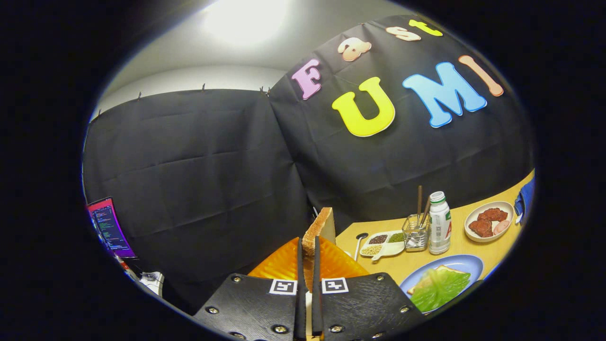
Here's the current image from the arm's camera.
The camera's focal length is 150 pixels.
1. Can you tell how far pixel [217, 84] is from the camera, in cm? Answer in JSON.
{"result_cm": 128.1}
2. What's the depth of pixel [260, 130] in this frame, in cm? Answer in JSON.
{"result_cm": 105.4}
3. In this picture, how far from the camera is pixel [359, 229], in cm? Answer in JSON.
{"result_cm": 66.4}
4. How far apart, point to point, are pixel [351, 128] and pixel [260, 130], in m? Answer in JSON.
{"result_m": 0.654}
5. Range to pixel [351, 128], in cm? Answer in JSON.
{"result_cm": 77.0}
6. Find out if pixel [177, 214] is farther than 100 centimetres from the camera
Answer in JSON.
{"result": false}
